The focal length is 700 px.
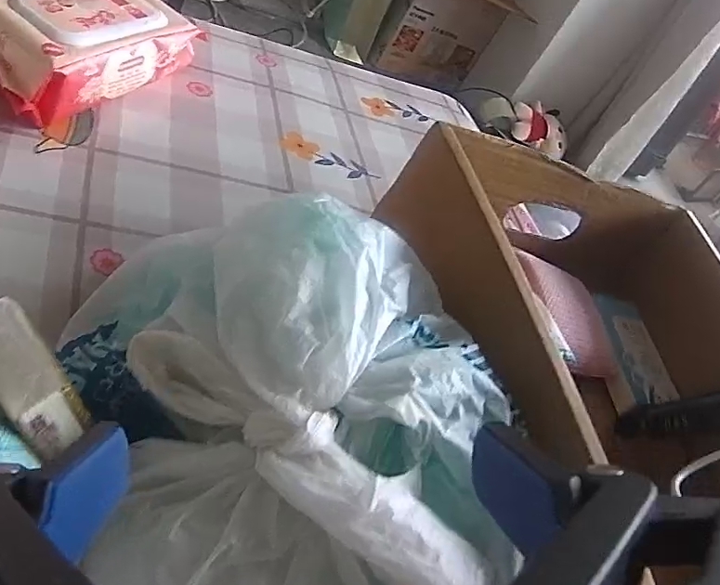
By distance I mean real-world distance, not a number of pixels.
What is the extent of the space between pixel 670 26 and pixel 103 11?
159.7 cm

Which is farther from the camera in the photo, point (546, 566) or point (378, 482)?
point (378, 482)

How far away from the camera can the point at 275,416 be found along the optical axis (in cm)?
25.1

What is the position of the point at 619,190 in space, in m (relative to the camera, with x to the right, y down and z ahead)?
(0.208, -0.079, 0.521)

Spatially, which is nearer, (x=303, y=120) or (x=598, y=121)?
(x=303, y=120)

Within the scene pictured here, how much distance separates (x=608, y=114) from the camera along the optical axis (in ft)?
5.807

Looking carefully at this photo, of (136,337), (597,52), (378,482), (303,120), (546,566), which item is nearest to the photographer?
(546,566)

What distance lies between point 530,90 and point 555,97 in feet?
0.265

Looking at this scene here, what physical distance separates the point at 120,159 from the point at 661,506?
16.51 inches

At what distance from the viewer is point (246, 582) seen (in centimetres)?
23.2

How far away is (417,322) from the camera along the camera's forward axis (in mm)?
318

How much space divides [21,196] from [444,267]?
253 mm

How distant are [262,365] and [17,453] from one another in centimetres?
9.8

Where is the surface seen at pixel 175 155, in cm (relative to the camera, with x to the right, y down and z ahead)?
(-12.9, -9.6, 46.6)

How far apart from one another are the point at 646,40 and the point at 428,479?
68.41 inches

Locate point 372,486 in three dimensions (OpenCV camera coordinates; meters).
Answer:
(0.005, 0.069, 0.242)

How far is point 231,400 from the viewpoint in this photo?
0.862 ft

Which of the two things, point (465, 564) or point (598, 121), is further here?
point (598, 121)

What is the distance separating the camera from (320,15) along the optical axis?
180.3cm

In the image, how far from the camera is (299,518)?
244mm

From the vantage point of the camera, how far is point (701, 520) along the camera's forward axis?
8.7cm

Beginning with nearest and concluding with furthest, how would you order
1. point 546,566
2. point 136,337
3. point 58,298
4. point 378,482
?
point 546,566, point 378,482, point 136,337, point 58,298

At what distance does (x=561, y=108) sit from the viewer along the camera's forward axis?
180.4cm
